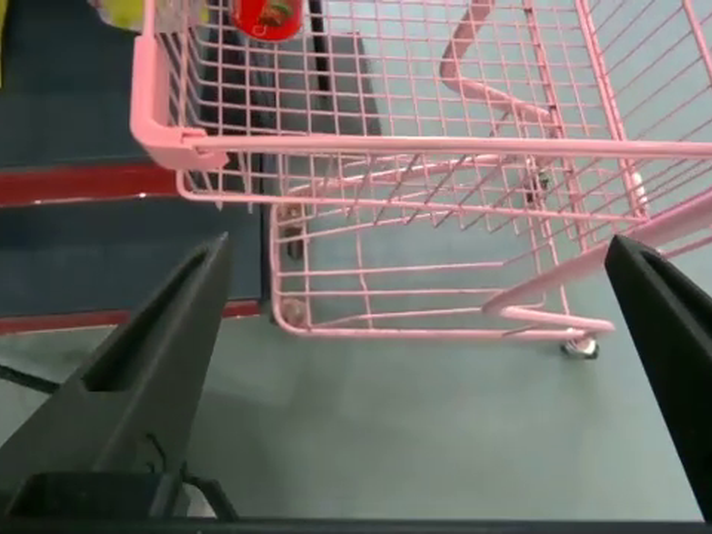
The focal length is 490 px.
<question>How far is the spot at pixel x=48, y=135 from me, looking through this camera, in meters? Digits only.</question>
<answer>0.526</answer>
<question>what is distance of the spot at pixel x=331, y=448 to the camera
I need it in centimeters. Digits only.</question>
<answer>94.9</answer>
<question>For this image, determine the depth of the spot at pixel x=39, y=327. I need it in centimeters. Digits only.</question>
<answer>91.5</answer>
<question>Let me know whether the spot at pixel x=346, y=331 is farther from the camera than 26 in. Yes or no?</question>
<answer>Yes.</answer>
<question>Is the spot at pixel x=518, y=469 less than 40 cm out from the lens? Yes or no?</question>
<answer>No.</answer>
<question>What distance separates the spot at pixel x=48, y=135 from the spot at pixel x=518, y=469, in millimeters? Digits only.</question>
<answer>939</answer>
